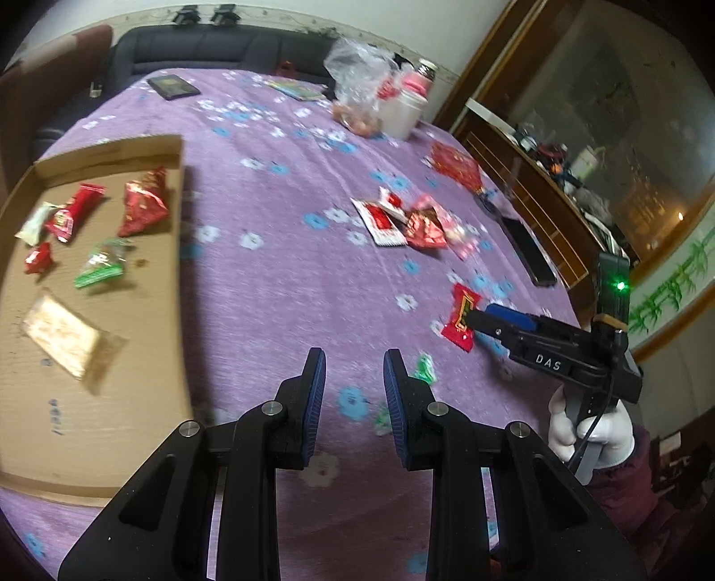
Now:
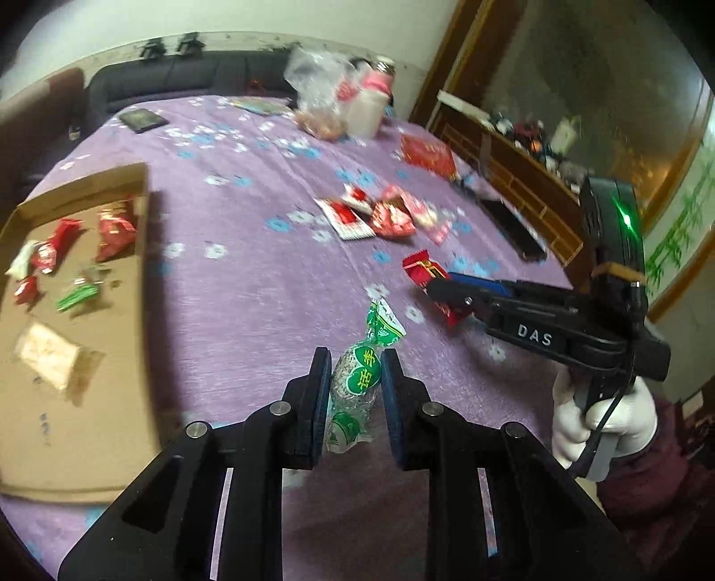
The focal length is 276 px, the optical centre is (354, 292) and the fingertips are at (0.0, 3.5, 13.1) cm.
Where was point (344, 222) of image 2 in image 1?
[379, 227]
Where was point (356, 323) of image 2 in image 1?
[387, 333]
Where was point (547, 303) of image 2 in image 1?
[559, 338]
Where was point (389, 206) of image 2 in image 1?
[424, 218]
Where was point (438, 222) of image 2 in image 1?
[465, 238]
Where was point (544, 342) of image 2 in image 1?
[555, 367]
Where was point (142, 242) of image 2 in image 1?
[175, 222]
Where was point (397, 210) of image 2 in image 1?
[431, 223]
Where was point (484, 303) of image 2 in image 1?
[511, 335]
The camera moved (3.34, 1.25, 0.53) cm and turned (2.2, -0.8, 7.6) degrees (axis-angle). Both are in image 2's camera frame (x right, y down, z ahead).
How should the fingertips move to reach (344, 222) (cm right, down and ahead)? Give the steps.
Match in image 1: (379, 227)
Lens distortion: small
Corrected for the turn = (379, 227) rotated by (-2.2, 0.8, -7.6) degrees = (375, 235)
Disparity in x = 375 − 344 = 31 px
Pixels from centre = 375 − 354 = 21 px
Depth = (focal length × move right − pixels from centre × move ahead) ÷ disparity = (276 × 3.34 − 21 × 0.53) ÷ 31 = (921.84 − 11.13) ÷ 31 = 910.71 ÷ 31 = 29.4 cm
Right of the camera = (x − centre x) × depth ÷ focal length = (344 − 354) × 29.4 ÷ 276 = -1.1 cm
Down from the camera = (y − centre y) × depth ÷ focal length = (222 − 292) × 29.4 ÷ 276 = -7.5 cm
Offset = (right, down, depth) − fingertips = (-1.1, -7.5, 29.4) − (0.0, 3.5, 13.1) = (-1.1, -11.0, 16.3) cm
Is that point where the fingertips would close? no
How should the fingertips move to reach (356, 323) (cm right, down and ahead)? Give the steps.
Match in image 1: (387, 333)
Lens distortion: small
Corrected for the turn = (387, 333) rotated by (-2.2, 0.8, -7.6) degrees = (397, 339)
Disparity in x = 397 − 356 = 41 px
Pixels from centre = 397 − 354 = 43 px
Depth = (focal length × move right − pixels from centre × move ahead) ÷ disparity = (276 × 3.34 − 43 × 0.53) ÷ 41 = (921.84 − 22.79) ÷ 41 = 899.05 ÷ 41 = 21.9 cm
Right of the camera = (x − centre x) × depth ÷ focal length = (356 − 354) × 21.9 ÷ 276 = 0.2 cm
Down from the camera = (y − centre y) × depth ÷ focal length = (323 − 292) × 21.9 ÷ 276 = 2.5 cm
Offset = (right, down, depth) − fingertips = (0.2, 2.5, 21.9) − (0.0, 3.5, 13.1) = (0.2, -1.0, 8.8) cm
Is that point where the fingertips would close? no
